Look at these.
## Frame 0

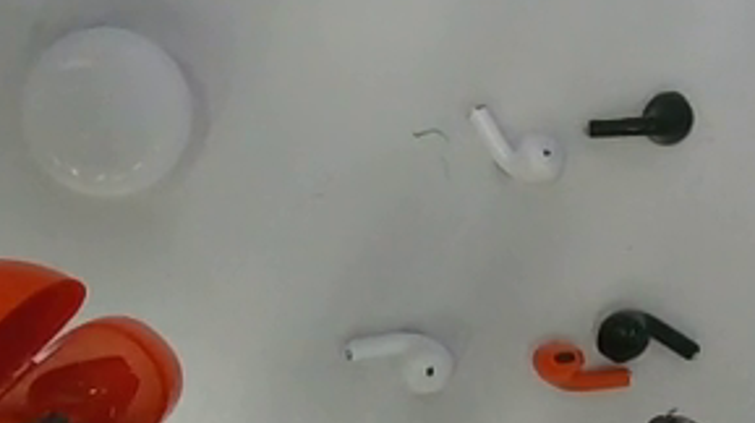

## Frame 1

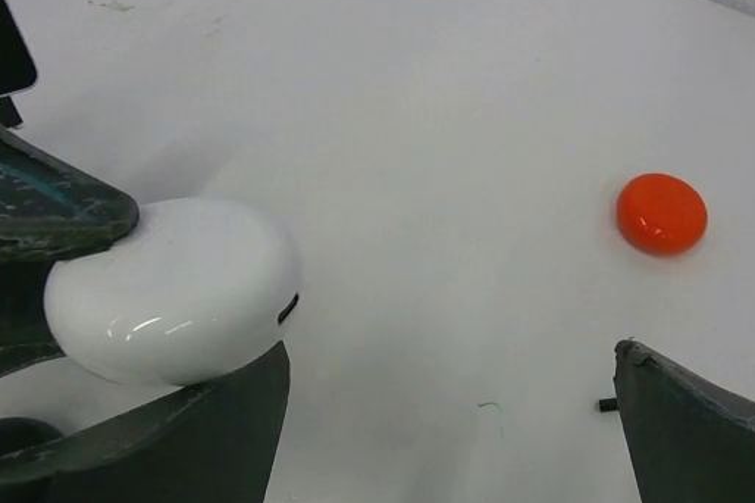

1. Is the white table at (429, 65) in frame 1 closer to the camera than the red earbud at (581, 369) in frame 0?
no
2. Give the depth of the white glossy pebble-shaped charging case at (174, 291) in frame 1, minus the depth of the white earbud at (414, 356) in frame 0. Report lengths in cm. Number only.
-20.6
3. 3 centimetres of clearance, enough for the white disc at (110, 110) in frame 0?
no
